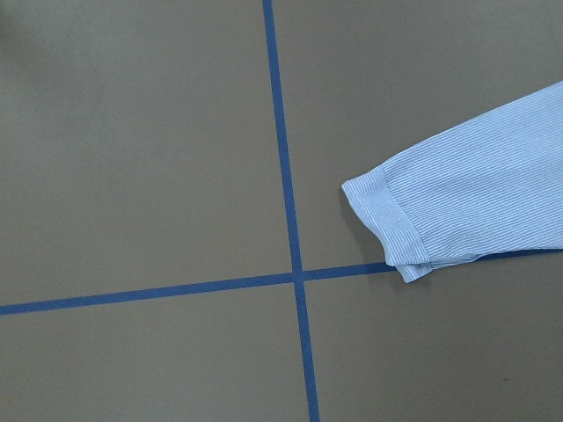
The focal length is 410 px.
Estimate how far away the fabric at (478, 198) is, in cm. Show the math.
Real size ≈ 12.8 cm
Endpoints: (450, 129), (501, 252)
Apparent size = √((501 - 450)² + (252 - 129)²) = 133 px
Distance from the camera = focal length × real size / apparent size = 410 × 12.8 / 133 = 39.5 cm
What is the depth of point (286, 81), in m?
0.430
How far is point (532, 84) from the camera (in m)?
0.403
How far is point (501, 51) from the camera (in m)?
0.408
